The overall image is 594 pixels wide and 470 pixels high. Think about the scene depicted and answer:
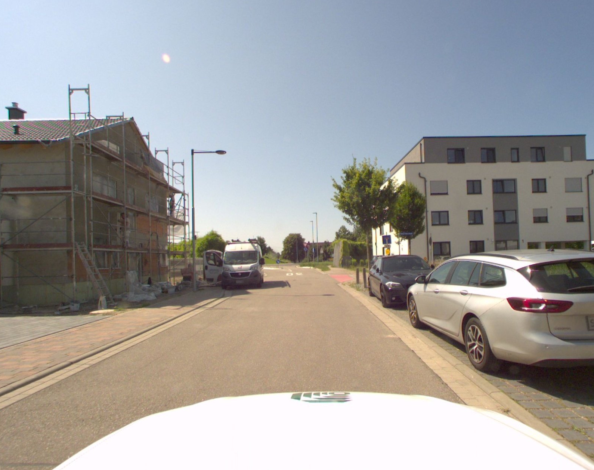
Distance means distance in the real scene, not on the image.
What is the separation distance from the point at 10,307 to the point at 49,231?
3.34m

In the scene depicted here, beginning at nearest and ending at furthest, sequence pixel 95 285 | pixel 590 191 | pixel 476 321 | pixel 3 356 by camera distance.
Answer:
pixel 476 321
pixel 3 356
pixel 95 285
pixel 590 191

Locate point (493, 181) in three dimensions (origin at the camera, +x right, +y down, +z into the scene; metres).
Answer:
(18.61, -4.90, 33.43)

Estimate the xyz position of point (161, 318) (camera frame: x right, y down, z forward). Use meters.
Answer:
(-3.39, 2.09, 9.26)

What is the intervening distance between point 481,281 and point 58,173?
15.4 meters

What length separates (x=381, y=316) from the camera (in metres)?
8.81

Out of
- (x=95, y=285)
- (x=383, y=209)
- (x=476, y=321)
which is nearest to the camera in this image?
(x=476, y=321)

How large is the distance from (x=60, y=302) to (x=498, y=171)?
35055mm

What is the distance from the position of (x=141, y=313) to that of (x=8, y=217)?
836 centimetres

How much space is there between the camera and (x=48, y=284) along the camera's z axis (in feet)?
46.8

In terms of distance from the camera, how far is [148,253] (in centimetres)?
1916

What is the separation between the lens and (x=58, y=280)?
46.6 ft

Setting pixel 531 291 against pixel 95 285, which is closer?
pixel 531 291

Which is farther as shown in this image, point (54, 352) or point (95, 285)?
point (95, 285)

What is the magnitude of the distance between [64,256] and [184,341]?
33.4 ft

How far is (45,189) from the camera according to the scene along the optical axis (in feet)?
44.2

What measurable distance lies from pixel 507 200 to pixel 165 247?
1186 inches

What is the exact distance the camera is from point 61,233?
564 inches

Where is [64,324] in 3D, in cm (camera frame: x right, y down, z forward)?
(-531, 206, 856)

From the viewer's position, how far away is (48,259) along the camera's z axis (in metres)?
14.3

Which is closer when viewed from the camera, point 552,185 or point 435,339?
point 435,339

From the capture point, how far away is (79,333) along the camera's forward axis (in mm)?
7523

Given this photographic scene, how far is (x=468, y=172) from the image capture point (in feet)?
110
